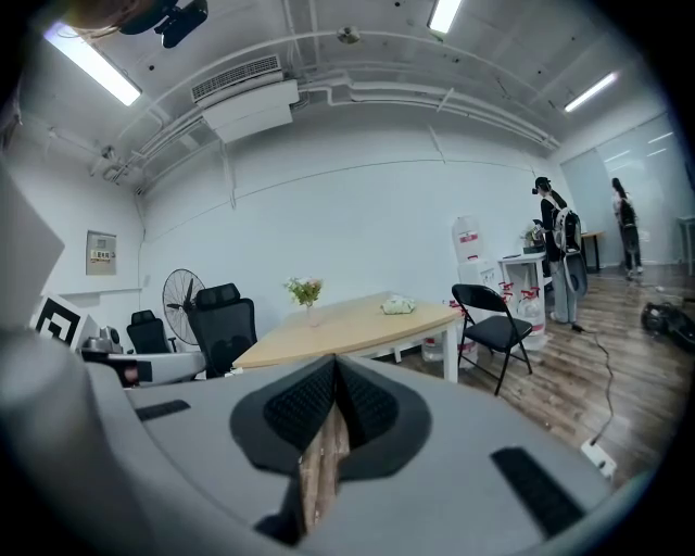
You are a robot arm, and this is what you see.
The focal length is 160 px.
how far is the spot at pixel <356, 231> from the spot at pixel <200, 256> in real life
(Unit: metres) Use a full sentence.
The estimated distance from the spot at pixel <356, 231> to the spot at pixel <200, 256> is 1.79 metres.
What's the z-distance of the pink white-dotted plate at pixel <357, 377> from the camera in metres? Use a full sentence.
I can't see the pink white-dotted plate here.
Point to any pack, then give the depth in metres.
<396, 306>, 0.79 metres
